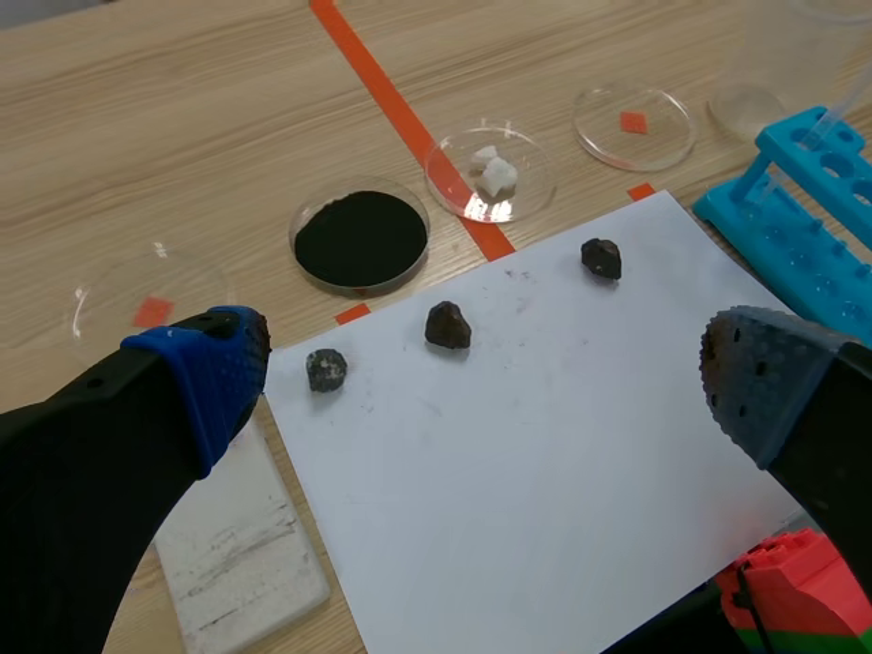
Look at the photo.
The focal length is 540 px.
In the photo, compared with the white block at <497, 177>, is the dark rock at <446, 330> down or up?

Down.

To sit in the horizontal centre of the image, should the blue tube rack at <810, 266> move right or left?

Left.

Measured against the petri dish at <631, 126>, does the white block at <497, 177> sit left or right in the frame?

Left.

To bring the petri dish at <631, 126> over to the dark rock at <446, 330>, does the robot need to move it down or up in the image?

Down.

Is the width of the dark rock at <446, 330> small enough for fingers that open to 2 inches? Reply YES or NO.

YES.

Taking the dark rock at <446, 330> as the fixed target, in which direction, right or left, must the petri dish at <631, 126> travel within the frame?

Left.

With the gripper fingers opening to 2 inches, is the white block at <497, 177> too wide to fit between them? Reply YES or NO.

NO.

